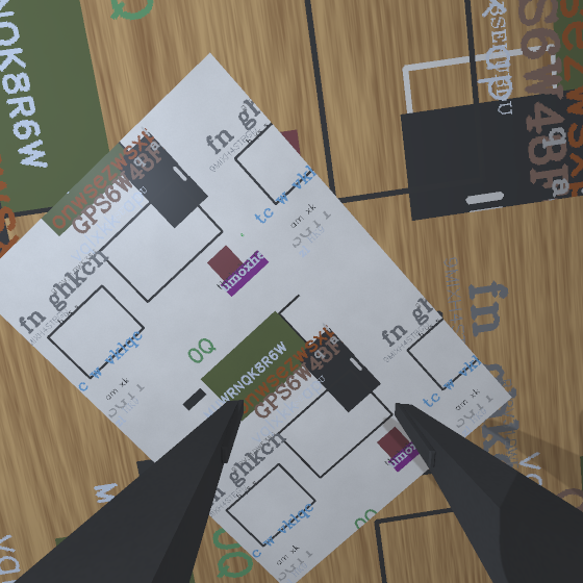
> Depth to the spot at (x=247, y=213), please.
about 7 inches
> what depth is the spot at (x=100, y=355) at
about 7 inches
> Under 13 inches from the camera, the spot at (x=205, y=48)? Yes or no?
yes
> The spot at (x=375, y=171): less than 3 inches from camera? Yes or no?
no
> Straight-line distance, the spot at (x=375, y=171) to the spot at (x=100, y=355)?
about 8 inches
